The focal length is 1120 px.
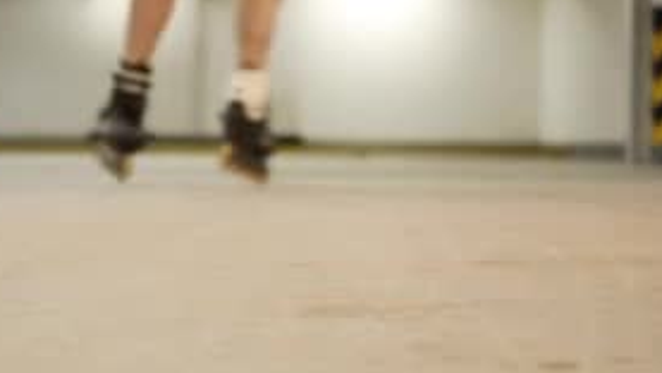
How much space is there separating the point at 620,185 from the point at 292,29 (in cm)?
1351

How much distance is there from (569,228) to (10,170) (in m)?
3.02

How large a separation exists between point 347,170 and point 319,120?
12499 millimetres

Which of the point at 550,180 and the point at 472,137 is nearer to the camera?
the point at 550,180

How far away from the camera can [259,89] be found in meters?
3.42

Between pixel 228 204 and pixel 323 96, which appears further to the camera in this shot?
pixel 323 96

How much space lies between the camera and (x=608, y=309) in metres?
1.04

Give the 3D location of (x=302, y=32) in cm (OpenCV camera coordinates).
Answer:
(-44, -238, 1728)

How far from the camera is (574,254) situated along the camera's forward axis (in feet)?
4.97

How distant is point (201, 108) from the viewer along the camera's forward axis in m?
17.3

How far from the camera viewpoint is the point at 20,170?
14.7 ft

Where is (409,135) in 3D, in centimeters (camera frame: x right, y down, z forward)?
(122, -81, 1779)

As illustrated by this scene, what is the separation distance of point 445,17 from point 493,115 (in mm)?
1716

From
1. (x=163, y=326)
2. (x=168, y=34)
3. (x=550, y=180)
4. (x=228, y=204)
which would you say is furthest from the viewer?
(x=168, y=34)

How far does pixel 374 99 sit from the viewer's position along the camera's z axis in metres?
17.6

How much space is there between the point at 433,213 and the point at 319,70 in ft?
50.4

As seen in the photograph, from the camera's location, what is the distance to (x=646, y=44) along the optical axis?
39.7 ft

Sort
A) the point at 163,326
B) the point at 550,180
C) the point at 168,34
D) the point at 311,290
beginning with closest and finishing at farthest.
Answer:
the point at 163,326
the point at 311,290
the point at 550,180
the point at 168,34

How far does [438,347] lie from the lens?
835 millimetres

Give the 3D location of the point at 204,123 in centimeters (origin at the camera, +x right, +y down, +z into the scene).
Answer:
(-196, -98, 1730)

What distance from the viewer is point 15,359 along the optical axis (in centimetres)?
75

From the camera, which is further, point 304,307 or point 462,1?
point 462,1

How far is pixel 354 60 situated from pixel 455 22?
1655mm
